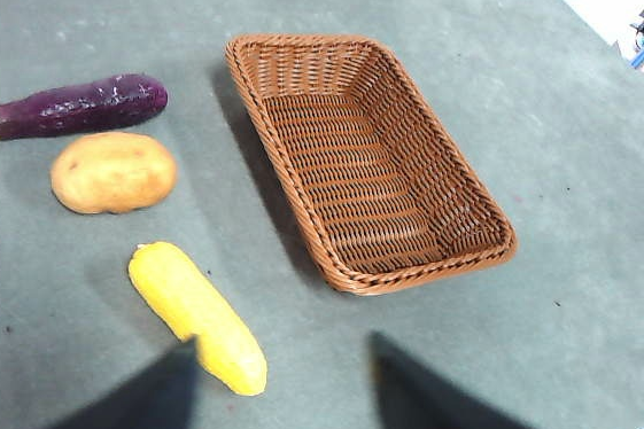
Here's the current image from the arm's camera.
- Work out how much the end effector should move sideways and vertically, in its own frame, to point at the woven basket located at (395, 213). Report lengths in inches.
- The in-plane displacement from the gripper axis to the woven basket located at (395, 213) amounts to 4.2 inches to the right and 3.1 inches down.
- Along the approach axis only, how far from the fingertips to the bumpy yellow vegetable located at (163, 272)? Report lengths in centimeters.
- About 21.9 centimeters.
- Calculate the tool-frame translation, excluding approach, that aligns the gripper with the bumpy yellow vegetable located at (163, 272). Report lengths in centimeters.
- Move the gripper 8.5 centimeters to the left and 7.4 centimeters down.
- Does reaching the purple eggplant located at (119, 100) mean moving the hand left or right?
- Left for the purple eggplant located at (119, 100).
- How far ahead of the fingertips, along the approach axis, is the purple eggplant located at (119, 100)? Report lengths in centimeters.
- 35.6 centimeters or so.
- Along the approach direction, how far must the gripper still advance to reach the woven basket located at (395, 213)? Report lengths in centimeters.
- About 37.3 centimeters along the axis.
